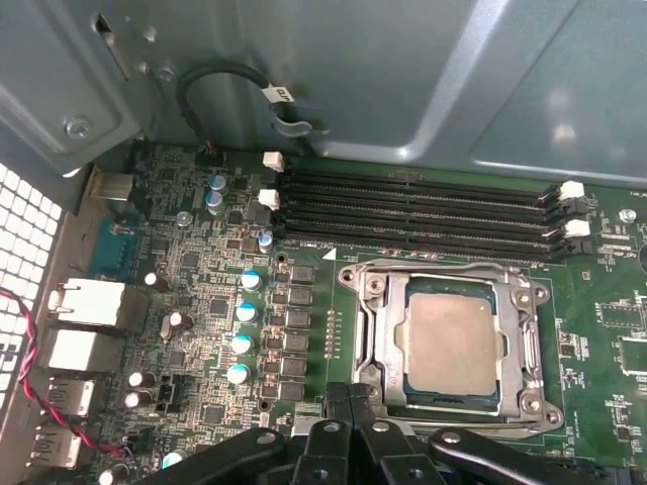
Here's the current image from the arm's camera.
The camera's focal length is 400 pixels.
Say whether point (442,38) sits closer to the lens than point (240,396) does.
yes
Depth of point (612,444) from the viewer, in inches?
6.8 inches
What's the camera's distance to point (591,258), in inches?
7.9 inches
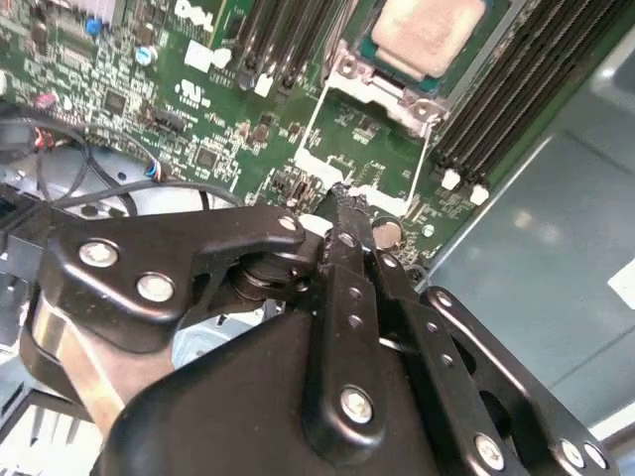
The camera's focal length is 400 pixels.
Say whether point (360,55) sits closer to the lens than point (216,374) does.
no
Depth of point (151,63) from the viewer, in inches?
8.3 inches
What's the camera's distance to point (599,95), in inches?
7.6 inches
